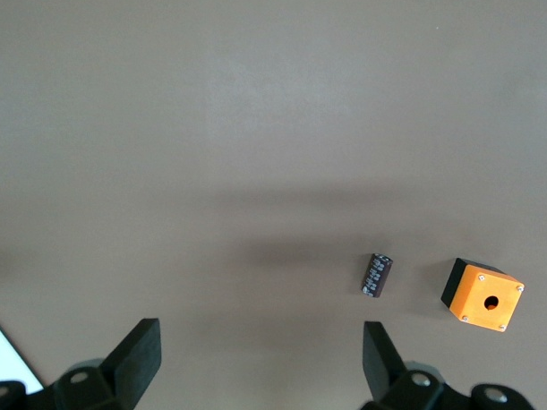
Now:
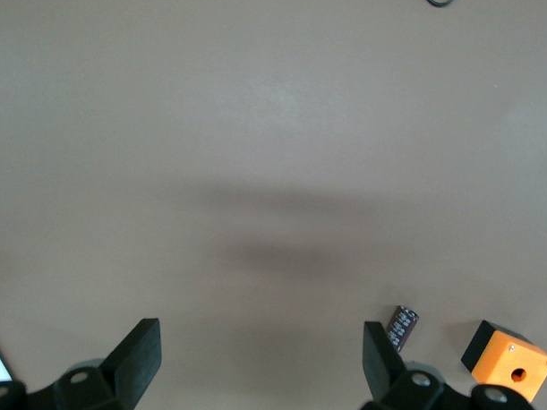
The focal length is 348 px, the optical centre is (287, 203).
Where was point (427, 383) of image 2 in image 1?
on the gripper
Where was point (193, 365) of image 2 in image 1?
[188, 333]
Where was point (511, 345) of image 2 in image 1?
[481, 274]
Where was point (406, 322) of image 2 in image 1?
[380, 267]
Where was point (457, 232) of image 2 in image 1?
[419, 175]
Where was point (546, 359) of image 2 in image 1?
[516, 284]
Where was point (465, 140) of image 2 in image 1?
[415, 85]
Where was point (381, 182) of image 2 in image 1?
[339, 135]
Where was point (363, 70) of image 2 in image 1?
[305, 29]
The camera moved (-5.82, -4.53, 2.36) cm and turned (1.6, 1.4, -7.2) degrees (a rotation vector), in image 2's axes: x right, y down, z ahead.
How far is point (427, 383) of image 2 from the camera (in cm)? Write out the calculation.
Same point in image 1: it moves with the camera, so can't triangulate
Depth by eye ≈ 10.2 cm
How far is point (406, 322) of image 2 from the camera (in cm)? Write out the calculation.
Same point in image 1: (380, 267)
Lens distortion: small
With the camera's turn undone = (380, 267) rotated by (-1.6, -1.4, 7.2) degrees = (362, 287)
Parallax in x = 362 − 406 = -44 px
Pixels from centre = 362 − 287 = 75 px
Depth = (focal length × move right − pixels from centre × move ahead) / parallax = (348 × (-5.82) − 75 × 2.36) / (-44) = (-2025.36 − 177) / (-44) = -2202.36 / (-44) = 50.1 cm
